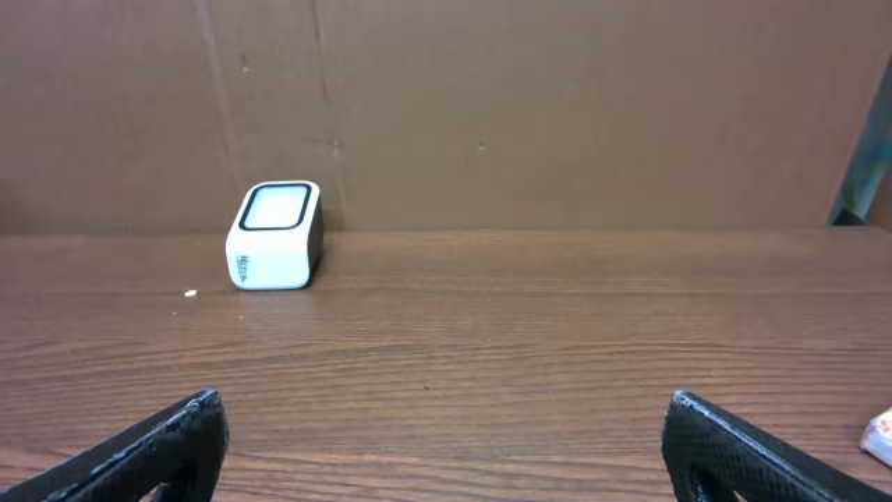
<question>Sideways distance, fingertips to the scanner?</question>
<answer>182mm to the left</answer>
<question>How far away along the pointing direction is the scanner from the gripper fingertips?</question>
<answer>378mm</answer>
